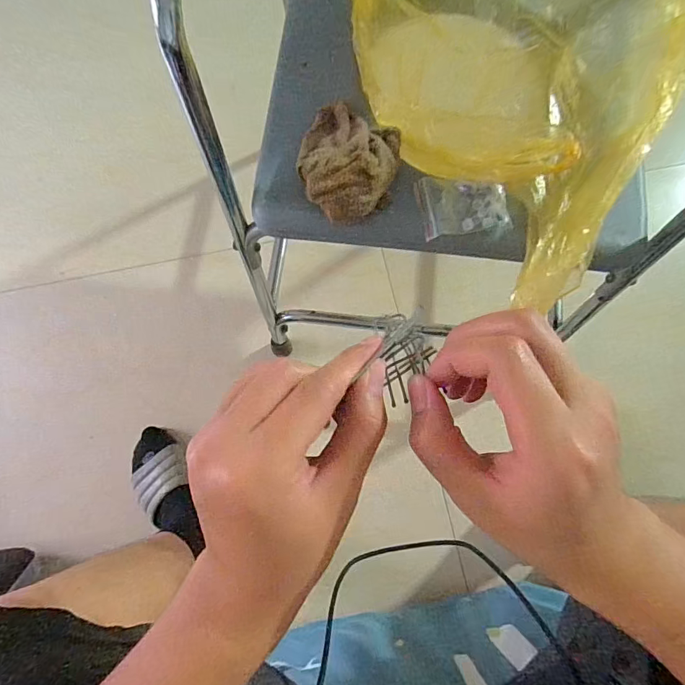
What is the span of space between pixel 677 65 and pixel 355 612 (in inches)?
33.74

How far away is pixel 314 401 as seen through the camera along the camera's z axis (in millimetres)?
191

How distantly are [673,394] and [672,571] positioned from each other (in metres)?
0.786

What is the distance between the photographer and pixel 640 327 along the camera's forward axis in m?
0.829

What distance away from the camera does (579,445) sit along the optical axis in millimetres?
168

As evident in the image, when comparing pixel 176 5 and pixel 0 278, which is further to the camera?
pixel 0 278

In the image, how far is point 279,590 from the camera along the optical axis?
0.650 feet

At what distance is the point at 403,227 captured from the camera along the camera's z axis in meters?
0.458

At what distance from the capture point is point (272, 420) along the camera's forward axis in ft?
0.614

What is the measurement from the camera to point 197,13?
2.893 feet

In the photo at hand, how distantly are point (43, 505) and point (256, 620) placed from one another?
0.773 meters

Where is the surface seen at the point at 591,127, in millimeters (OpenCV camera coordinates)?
(265, -229, 465)

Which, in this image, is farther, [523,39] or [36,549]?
[36,549]

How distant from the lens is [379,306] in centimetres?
85.8

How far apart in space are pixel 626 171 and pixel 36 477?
38.71 inches

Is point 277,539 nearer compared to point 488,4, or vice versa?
point 277,539

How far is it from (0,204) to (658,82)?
45.30 inches

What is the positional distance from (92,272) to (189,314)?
0.224 m

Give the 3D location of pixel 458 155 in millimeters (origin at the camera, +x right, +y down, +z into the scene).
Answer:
(122, -197, 460)

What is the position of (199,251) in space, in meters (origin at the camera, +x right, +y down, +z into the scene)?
(-0.291, -0.184, 0.888)

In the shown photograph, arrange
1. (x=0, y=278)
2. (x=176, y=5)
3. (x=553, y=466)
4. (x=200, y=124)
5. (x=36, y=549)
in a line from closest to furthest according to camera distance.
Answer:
1. (x=553, y=466)
2. (x=176, y=5)
3. (x=200, y=124)
4. (x=36, y=549)
5. (x=0, y=278)

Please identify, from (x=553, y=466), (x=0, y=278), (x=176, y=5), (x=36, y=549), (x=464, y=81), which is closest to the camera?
(x=553, y=466)

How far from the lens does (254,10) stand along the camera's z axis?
910mm
